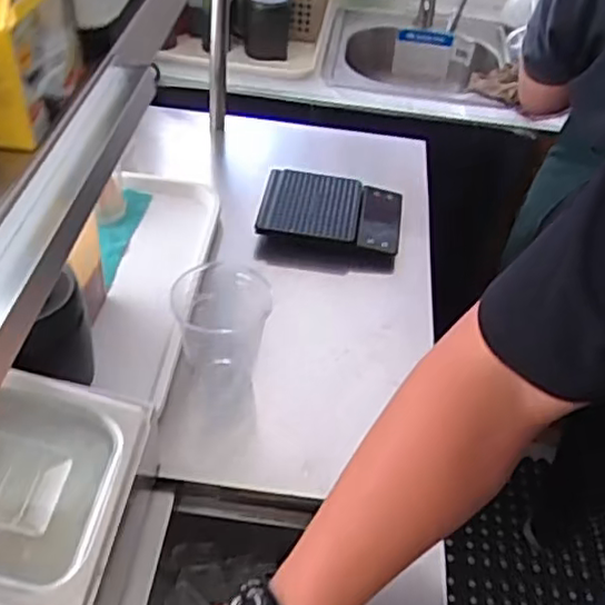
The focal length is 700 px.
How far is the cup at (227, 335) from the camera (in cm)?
71.5
